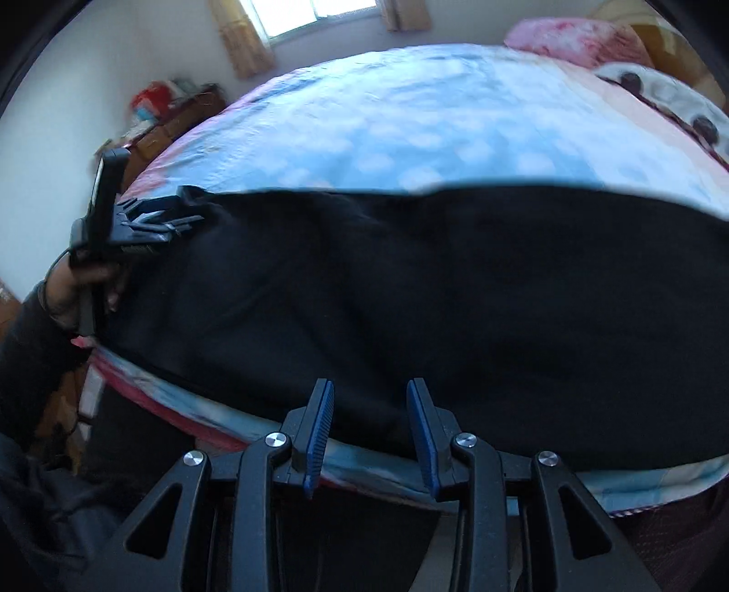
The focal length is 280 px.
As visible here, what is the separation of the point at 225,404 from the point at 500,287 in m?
0.172

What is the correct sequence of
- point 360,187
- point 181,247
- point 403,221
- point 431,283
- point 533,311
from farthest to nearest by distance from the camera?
1. point 181,247
2. point 360,187
3. point 403,221
4. point 431,283
5. point 533,311

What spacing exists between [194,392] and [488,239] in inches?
8.37

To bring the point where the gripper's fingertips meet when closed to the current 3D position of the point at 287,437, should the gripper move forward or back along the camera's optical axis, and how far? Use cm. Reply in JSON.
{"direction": "back", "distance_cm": 5.2}

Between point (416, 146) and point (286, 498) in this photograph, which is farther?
point (416, 146)

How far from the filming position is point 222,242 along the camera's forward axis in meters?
0.222

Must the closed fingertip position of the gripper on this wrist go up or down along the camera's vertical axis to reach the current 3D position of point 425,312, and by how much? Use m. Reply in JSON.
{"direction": "up", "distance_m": 0.037}

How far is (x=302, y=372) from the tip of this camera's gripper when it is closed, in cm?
3.6

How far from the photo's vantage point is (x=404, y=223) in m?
0.162

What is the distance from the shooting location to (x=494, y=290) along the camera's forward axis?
0.125 meters

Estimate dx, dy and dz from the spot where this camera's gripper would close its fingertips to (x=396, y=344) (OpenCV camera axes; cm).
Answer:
(1.3, -2.2, 0.4)

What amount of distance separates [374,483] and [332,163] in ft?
0.886

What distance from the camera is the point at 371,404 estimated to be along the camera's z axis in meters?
0.125

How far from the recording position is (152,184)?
19.53 inches

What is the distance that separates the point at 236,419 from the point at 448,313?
137 millimetres

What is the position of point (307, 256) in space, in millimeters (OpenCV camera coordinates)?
(-38, -38, 179)

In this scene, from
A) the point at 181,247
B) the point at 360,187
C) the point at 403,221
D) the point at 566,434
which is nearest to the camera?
the point at 566,434

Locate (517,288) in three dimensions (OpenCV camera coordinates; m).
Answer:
(0.073, -0.012, 0.121)

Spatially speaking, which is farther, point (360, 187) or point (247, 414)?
point (360, 187)

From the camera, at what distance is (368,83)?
445mm

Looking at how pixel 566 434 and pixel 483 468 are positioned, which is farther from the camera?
pixel 566 434

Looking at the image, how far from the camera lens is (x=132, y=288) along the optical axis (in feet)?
0.845

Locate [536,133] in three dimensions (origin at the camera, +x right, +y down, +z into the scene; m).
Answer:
(0.167, -0.176, 0.194)

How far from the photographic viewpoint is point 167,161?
54.0 centimetres

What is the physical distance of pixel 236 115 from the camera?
0.619 metres

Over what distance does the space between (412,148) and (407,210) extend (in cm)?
11.4

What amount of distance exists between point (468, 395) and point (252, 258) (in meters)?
0.174
